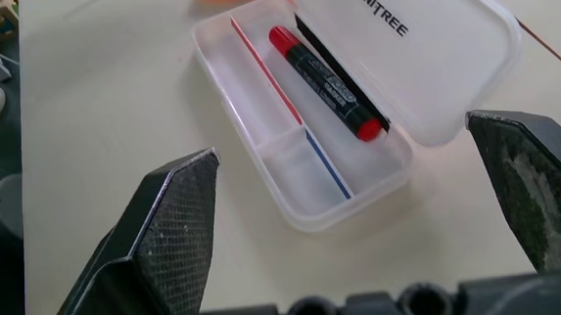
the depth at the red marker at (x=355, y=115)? 25 cm
